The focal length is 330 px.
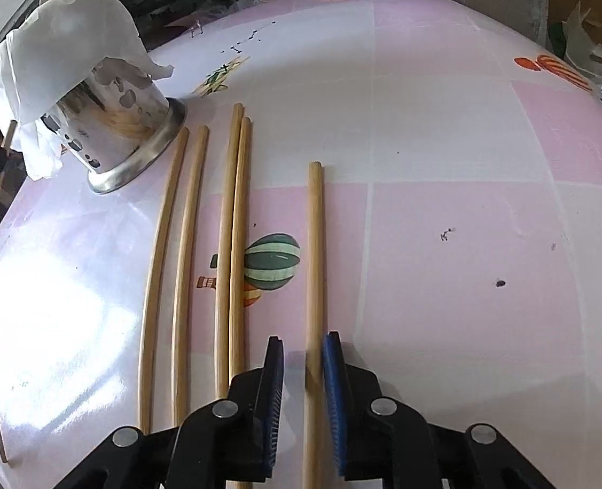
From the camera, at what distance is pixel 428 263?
13.3 cm

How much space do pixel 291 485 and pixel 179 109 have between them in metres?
0.294

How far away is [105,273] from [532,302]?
0.247 metres

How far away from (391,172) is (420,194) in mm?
21

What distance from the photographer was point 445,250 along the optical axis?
134 mm

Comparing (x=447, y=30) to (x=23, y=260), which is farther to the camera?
(x=23, y=260)

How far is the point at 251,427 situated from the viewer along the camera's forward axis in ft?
0.235

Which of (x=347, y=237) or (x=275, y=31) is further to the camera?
(x=275, y=31)

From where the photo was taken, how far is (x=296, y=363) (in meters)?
0.129

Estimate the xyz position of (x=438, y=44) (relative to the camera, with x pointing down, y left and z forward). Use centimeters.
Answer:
(-16.8, -11.3, 21.9)

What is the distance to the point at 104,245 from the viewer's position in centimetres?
21.2

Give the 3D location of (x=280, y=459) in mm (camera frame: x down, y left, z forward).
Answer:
(85, 8, 110)

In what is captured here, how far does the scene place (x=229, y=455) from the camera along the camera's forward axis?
6.4 centimetres

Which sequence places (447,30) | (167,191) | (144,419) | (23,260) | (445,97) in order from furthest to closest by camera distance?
(23,260), (447,30), (167,191), (445,97), (144,419)

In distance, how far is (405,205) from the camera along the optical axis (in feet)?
0.497

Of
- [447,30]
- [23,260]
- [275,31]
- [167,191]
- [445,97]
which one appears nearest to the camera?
[445,97]

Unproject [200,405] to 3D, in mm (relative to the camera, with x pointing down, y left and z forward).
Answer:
(72, 46, 131)

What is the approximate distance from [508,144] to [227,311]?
0.174 metres

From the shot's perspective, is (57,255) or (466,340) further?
(57,255)

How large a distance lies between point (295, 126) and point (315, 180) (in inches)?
2.22

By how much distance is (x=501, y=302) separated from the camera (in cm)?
11.4

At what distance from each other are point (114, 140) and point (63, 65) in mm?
83

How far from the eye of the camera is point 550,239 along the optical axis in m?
0.119
